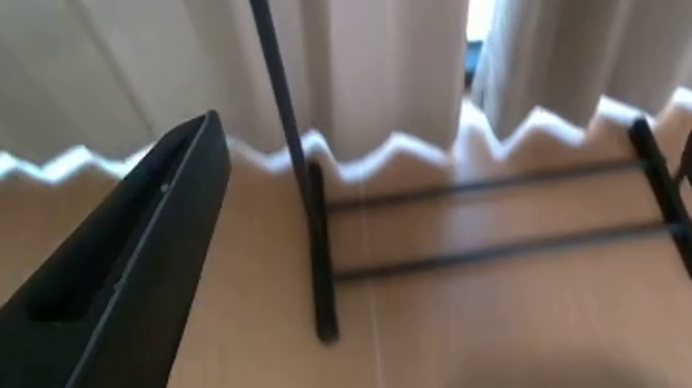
Need to know if the spot at (436, 10) is further from the camera than the spot at (314, 260).
No.
camera to the spot at (299, 344) distance pls
Tell me briefly.
It's about 122 cm away.
I want to know how far the spot at (620, 331) is from the camera. Tell me briefly.
The depth is 116 cm.
Checking: how far is the spot at (656, 107) from my camera right now? Tell me briefly.
It's 134 cm away.
How much distance separates the camera from the spot at (668, 253)? Tell me briefly.
Roughly 123 cm.
Give the depth of the spot at (455, 107) relative to the camera. Tell me briefly.
It's roughly 128 cm from the lens.
